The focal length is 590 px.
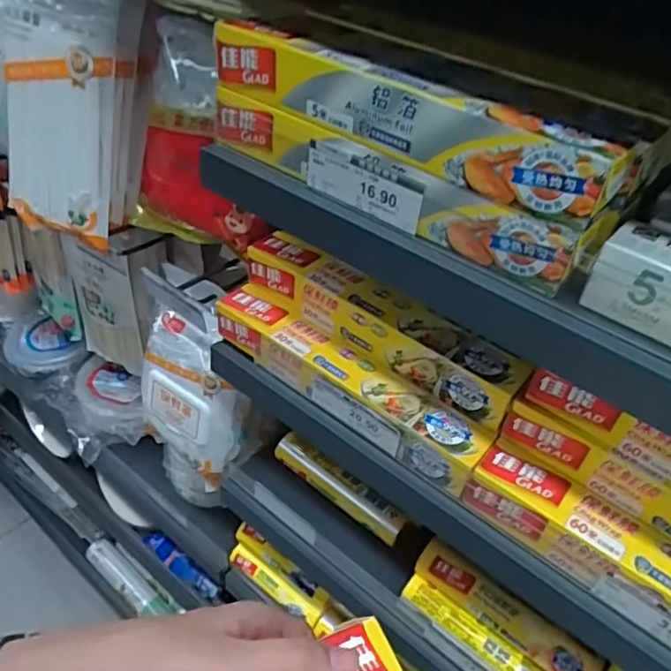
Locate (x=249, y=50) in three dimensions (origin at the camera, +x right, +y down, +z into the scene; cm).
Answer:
(-6.4, -21.3, 44.1)

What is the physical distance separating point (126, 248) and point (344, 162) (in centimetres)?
46.9

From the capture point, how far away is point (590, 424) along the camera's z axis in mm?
464

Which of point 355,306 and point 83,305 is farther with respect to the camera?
point 83,305

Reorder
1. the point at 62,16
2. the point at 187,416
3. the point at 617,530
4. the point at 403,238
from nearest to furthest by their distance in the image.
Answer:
1. the point at 403,238
2. the point at 617,530
3. the point at 62,16
4. the point at 187,416

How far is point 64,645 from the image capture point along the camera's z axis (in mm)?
307

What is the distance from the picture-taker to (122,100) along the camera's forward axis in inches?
26.52

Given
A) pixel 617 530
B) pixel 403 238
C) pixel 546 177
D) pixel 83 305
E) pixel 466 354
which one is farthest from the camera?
pixel 83 305

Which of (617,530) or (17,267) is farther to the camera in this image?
(17,267)

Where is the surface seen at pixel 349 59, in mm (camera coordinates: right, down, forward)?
(9, -188, 403)

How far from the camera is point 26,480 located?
158.2 cm

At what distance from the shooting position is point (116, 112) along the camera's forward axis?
26.59 inches

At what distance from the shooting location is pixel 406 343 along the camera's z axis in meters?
0.545

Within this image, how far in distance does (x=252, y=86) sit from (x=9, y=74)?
1.223ft

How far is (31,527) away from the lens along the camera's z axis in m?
1.630

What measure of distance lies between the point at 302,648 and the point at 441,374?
28.1 centimetres

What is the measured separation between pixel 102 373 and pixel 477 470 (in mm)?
860

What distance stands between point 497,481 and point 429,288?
17.6cm

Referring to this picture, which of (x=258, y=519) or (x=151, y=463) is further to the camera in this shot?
(x=151, y=463)

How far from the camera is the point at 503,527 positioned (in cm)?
49.7

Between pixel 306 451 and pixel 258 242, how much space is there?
308 mm

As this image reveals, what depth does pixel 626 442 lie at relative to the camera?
450mm

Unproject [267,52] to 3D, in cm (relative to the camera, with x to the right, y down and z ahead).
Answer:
(-5.1, -20.9, 43.6)
